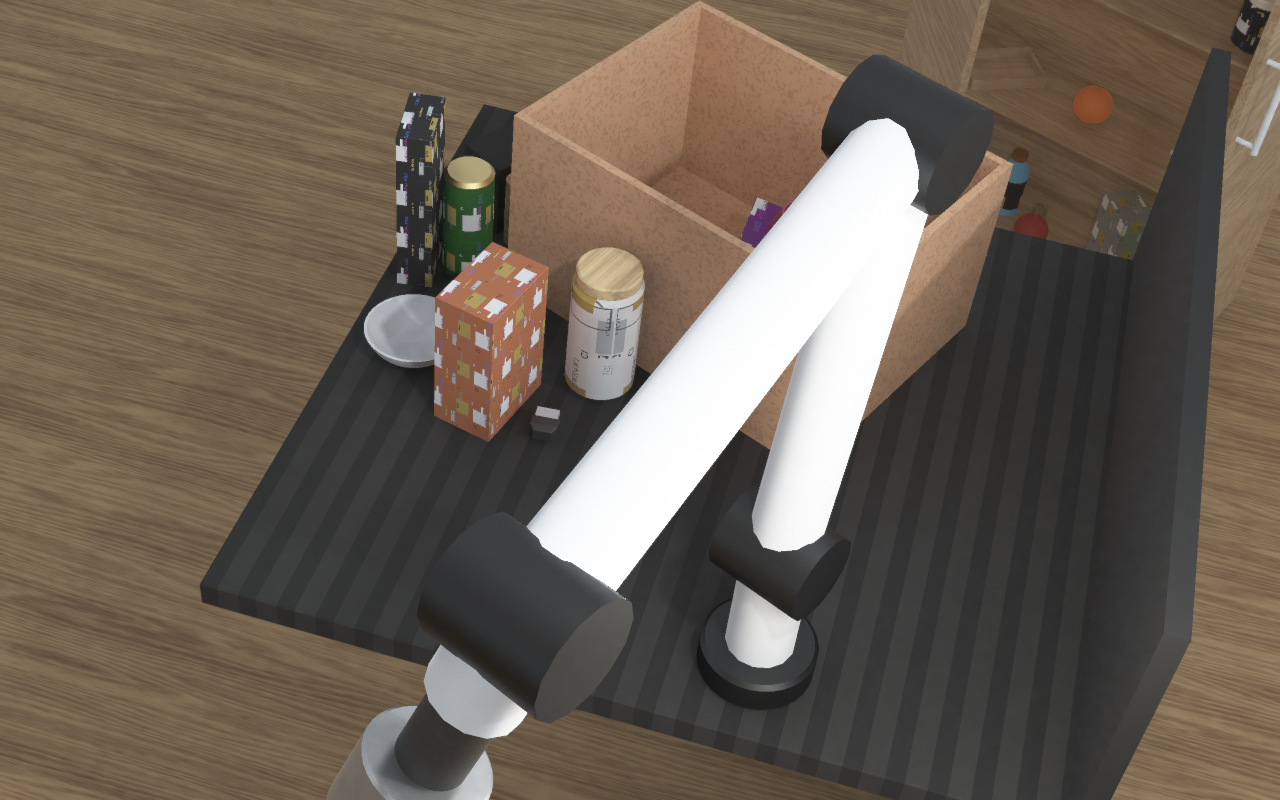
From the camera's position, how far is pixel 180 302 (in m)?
3.05

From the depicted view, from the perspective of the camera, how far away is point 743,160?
201.3 cm

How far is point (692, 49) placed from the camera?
1966 millimetres

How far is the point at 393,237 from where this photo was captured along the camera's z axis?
3.22 metres

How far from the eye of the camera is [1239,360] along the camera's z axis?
3187mm

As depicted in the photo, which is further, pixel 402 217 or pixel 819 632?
pixel 402 217

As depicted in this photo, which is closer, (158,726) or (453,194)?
(453,194)

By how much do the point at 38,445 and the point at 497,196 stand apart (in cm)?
120.0

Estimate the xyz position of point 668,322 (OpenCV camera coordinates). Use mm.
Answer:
(28, -77, 1780)

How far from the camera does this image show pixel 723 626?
1.57m

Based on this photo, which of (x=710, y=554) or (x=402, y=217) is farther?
(x=402, y=217)

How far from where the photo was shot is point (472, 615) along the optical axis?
94.7 centimetres

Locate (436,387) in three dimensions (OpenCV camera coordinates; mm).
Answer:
(-199, -12, 1742)

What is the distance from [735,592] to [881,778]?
20.3 cm

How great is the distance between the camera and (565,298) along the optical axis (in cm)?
186.9

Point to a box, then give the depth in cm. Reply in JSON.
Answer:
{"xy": [489, 340], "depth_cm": 165.8}

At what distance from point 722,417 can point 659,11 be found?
2890 millimetres

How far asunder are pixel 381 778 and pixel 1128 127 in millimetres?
2466
